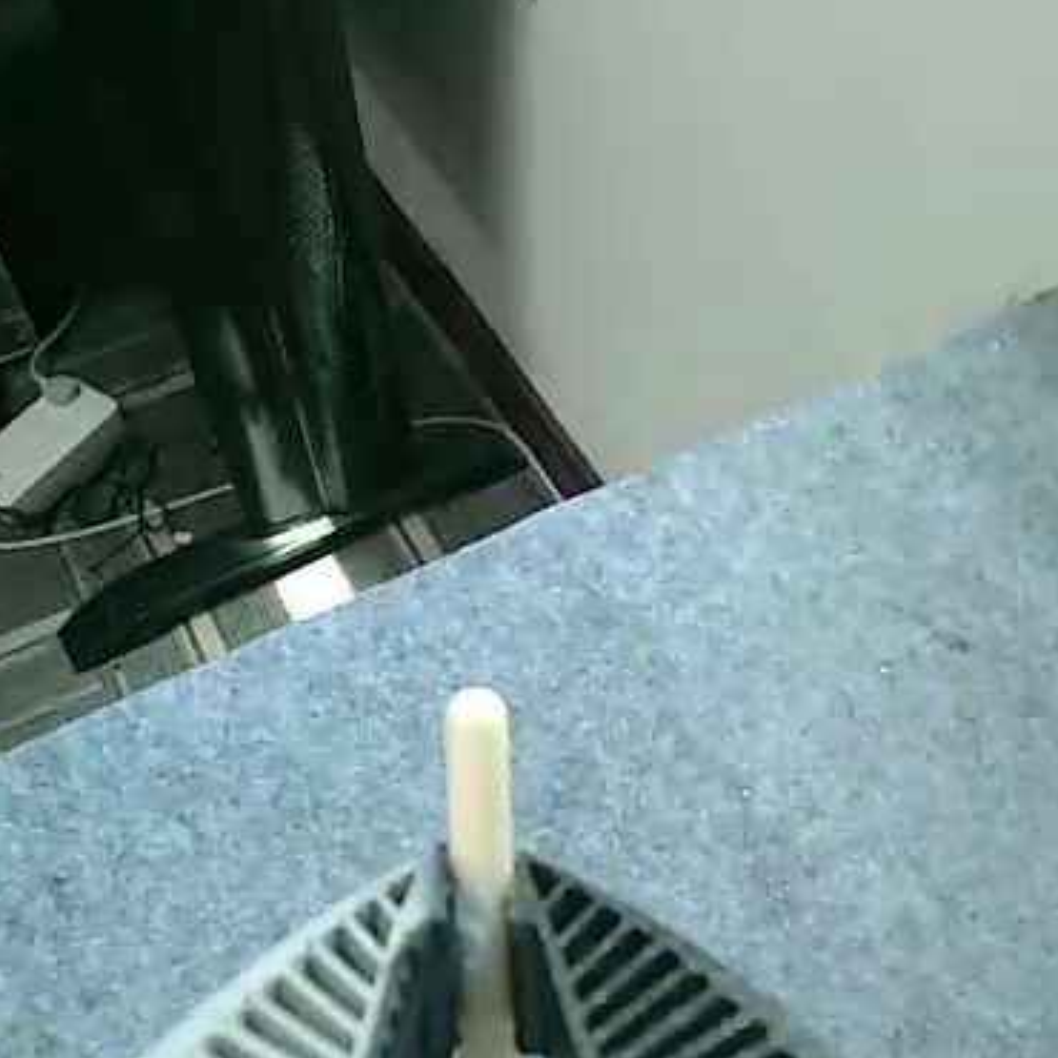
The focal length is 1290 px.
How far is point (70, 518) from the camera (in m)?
1.380
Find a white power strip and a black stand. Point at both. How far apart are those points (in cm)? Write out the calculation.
White power strip: pixel (44, 447), depth ≈ 137.9 cm
Black stand: pixel (250, 273), depth ≈ 106.8 cm
Difference across the image ≈ 31.6 cm
Depth difference = 137.9 − 106.8 = 31.1 cm
Distance = √(difference across the image² + depth difference²) = √(31.6² + 31.1²) = 44.3 cm
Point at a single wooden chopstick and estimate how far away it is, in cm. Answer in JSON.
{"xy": [478, 762], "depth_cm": 12.5}
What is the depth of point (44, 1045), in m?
0.364
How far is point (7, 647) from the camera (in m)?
1.301
